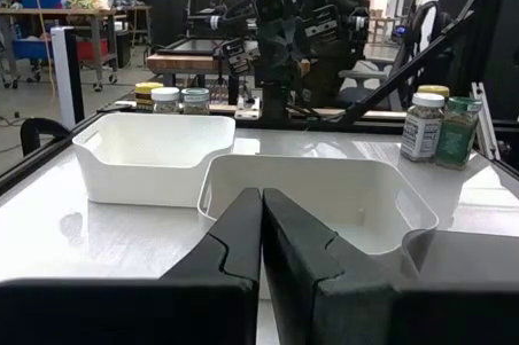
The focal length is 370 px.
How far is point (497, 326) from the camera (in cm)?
3.6
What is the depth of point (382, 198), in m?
0.389
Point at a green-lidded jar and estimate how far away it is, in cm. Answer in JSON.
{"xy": [463, 106], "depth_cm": 55.7}
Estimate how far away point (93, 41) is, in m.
4.188
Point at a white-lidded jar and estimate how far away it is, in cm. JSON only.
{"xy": [425, 115], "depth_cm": 57.6}
